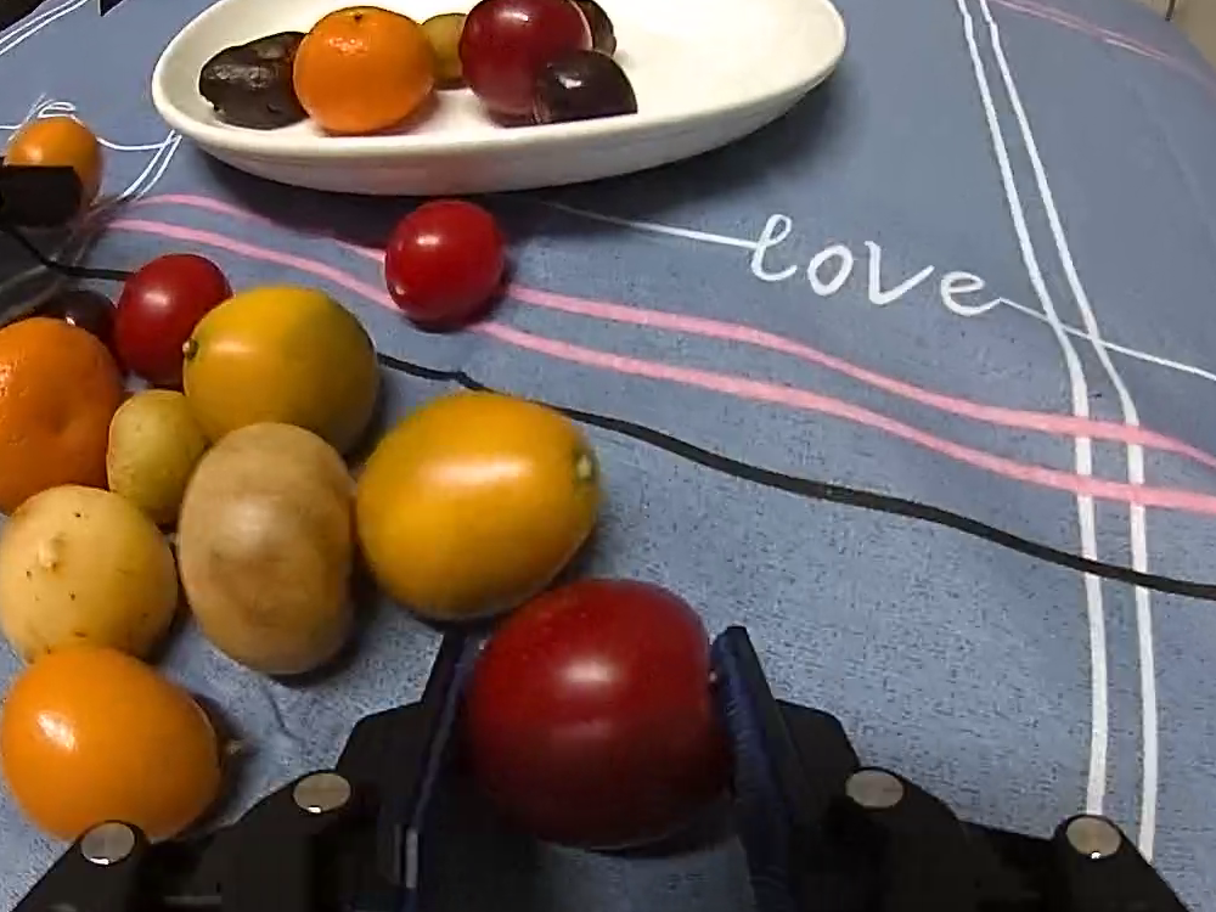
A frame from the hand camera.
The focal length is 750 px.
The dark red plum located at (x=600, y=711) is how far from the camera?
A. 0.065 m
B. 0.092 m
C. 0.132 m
B. 0.092 m
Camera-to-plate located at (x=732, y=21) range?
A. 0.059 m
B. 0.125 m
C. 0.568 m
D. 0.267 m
D. 0.267 m
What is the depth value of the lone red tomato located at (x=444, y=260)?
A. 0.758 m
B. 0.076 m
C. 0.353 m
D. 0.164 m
D. 0.164 m
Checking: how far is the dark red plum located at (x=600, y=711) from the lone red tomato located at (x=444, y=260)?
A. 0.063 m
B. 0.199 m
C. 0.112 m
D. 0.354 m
C. 0.112 m
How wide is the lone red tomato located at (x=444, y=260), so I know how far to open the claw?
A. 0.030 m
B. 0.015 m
A. 0.030 m
